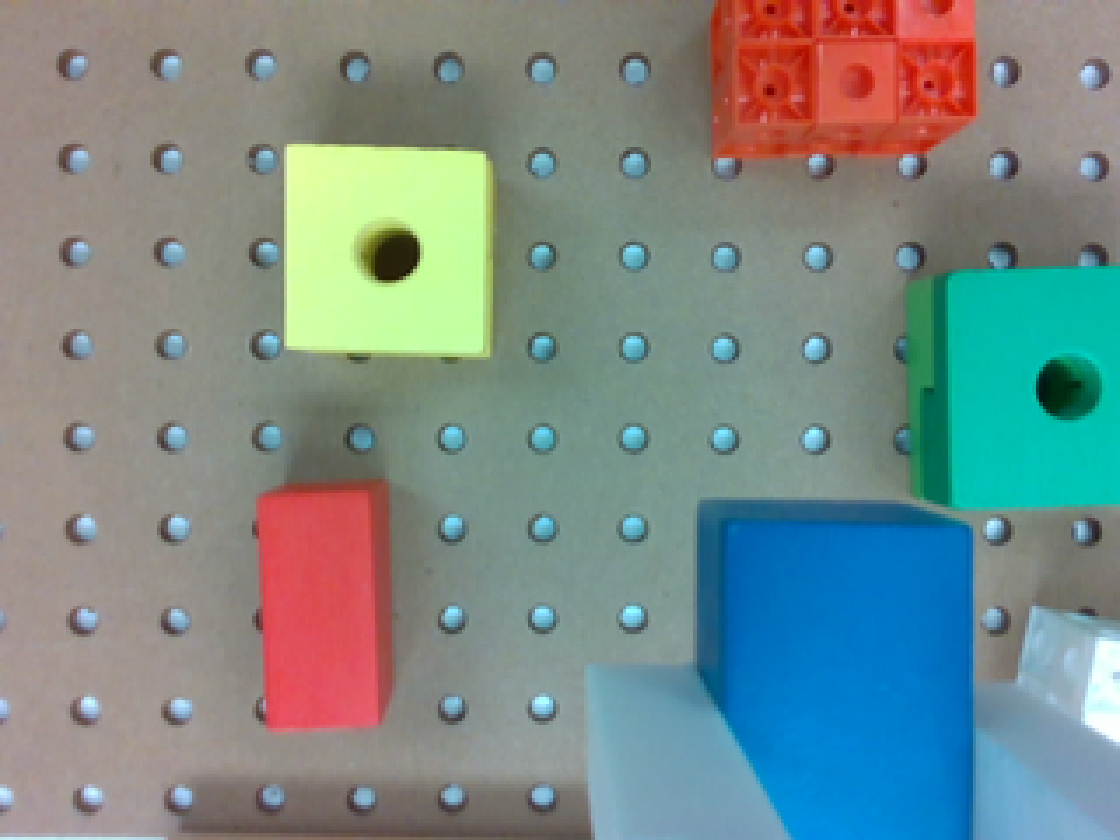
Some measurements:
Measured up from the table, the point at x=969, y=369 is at thirty millimetres.
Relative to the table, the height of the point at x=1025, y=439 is thirty millimetres.
